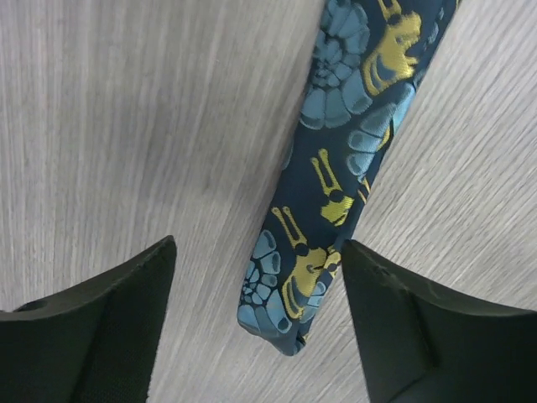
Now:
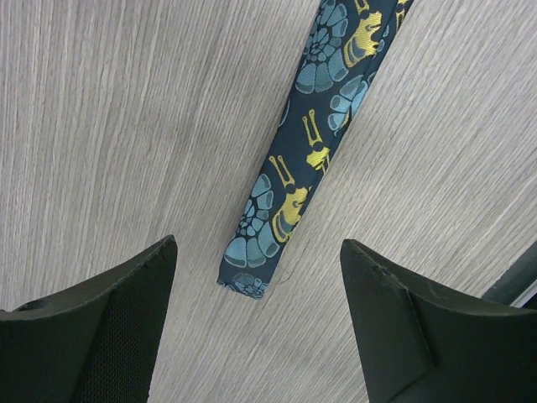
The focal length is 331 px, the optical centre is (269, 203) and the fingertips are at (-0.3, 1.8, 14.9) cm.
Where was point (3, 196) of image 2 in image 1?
[17, 244]
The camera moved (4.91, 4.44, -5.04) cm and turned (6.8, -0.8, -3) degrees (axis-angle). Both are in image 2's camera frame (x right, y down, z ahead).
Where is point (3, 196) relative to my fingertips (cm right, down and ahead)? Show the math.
In image 1: (17, 244)
Lens distortion: small
With the camera's turn undone = (17, 244) rotated by (-6.8, 0.8, 3) degrees = (17, 271)
Disparity in y = 271 - 196 = 75 px
Pixels from centre = 271 - 203 = 68 px
Depth = (focal length × move down - pixels from centre × move ahead) / disparity = (331 × 4.44 - 68 × (-5.04)) / 75 = (1469.64 - (-342.72)) / 75 = 1812.36 / 75 = 24.2 cm
Right of the camera ≈ -19.8 cm
Down from the camera ≈ -0.5 cm
Offset = (right, down, depth) - fingertips = (-19.8, -0.5, 24.2) - (-0.3, 1.8, 14.9) = (-19.5, -2.3, 9.3) cm
Between the fingers? no
